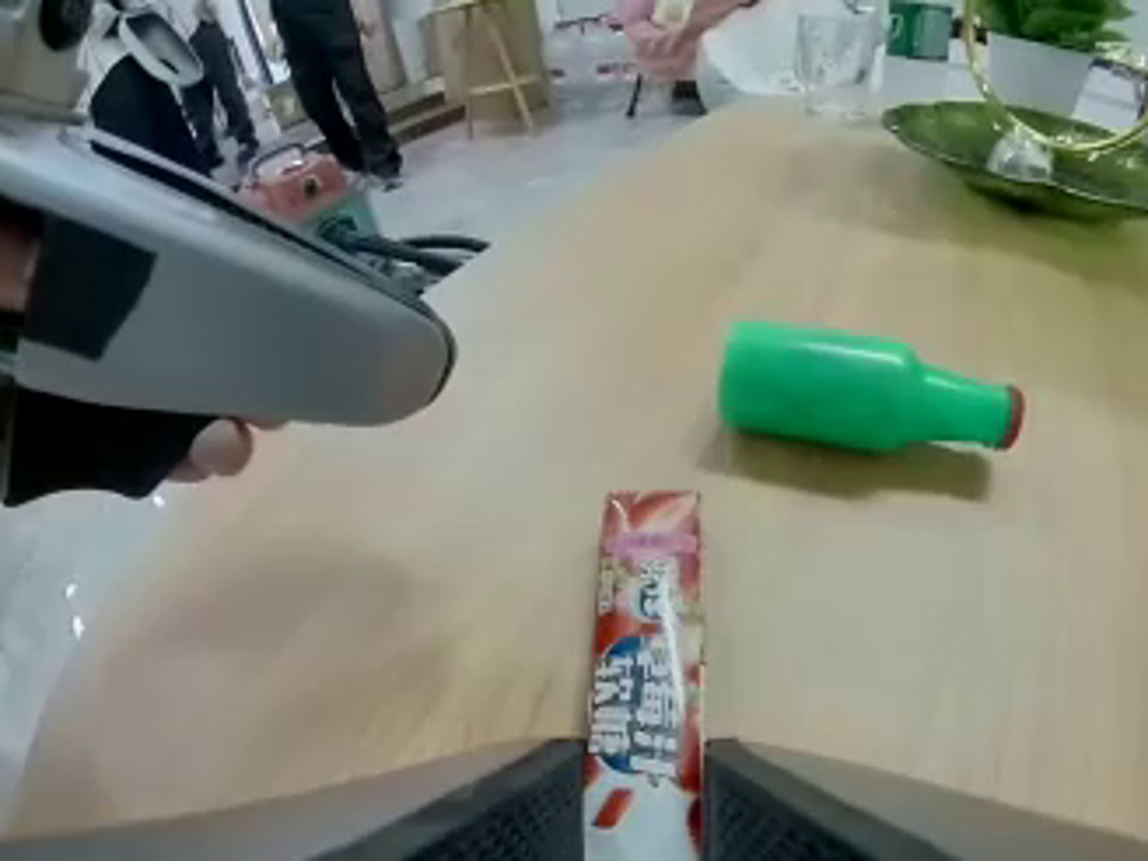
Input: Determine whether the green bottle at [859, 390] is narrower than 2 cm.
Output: nope
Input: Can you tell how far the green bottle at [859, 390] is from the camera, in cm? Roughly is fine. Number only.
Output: 15
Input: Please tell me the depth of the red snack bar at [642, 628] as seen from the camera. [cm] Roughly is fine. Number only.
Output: 12
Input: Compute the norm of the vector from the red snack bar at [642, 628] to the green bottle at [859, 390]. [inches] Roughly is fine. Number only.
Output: 4
